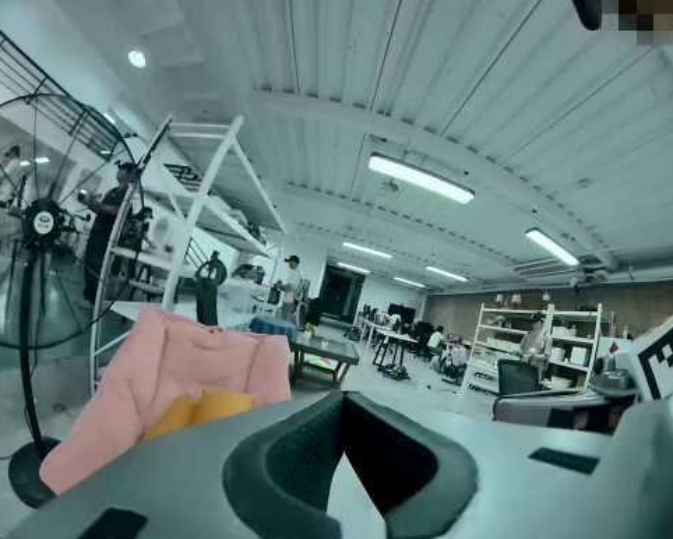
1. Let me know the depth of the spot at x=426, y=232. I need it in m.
3.76 m
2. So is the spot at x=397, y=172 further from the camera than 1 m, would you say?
yes
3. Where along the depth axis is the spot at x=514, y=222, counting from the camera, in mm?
2628 mm
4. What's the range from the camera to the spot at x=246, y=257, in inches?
115 in
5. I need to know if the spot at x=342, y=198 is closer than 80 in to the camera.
no
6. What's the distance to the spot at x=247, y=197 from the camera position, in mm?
2011 mm
